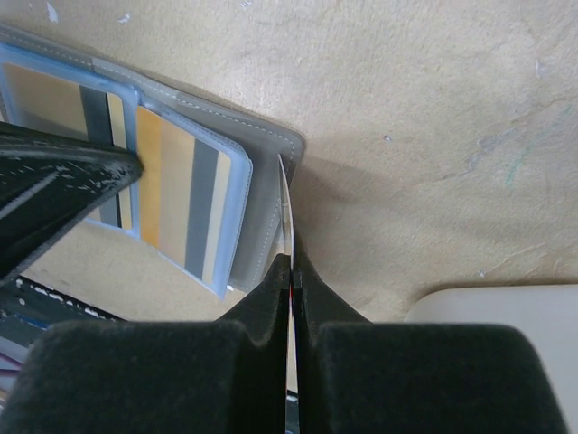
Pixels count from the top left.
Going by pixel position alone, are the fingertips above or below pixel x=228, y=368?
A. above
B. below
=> A. above
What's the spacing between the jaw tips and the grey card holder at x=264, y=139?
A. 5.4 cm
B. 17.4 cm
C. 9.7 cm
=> A. 5.4 cm
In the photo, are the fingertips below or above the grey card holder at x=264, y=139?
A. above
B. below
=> B. below
